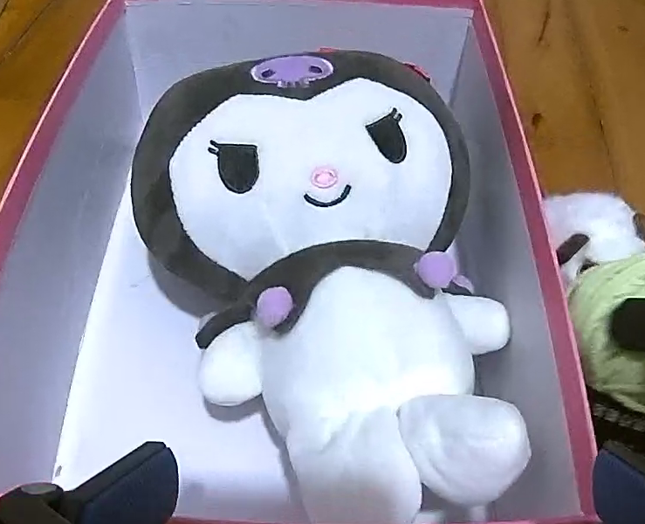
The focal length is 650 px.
### ok so point (365, 442) and point (157, 382), which one is further away from the camera in this shot
My answer is point (157, 382).

### ok so point (100, 432) and point (618, 475), which one is further away from the camera in this shot
My answer is point (100, 432).

### ok so point (548, 512) and point (639, 35), which one is further away from the camera in this shot
My answer is point (639, 35).

### depth from camera for point (85, 31)
Approximately 19.5 inches.

### Q: distance between point (618, 475) and point (100, 432)?
The distance is about 9.3 inches.

